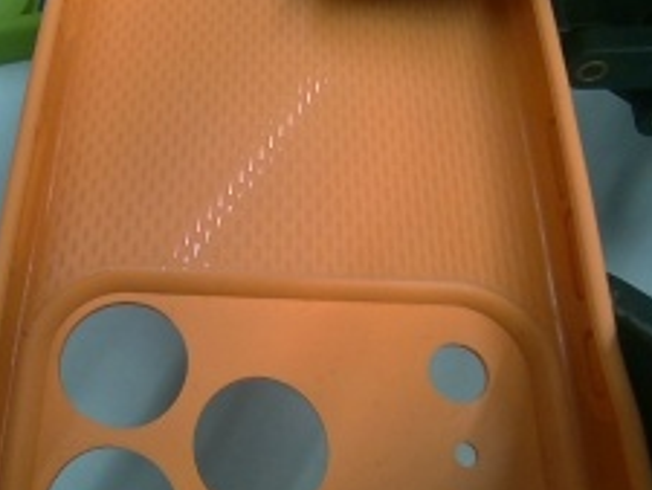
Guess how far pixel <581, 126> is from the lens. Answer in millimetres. 196 mm
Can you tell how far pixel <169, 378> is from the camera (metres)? 0.141 m
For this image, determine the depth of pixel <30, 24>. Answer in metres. 0.152 m
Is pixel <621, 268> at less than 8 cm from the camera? no
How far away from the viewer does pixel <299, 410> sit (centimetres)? 14.5 cm
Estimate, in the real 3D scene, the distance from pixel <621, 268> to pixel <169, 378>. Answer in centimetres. 12.2 cm
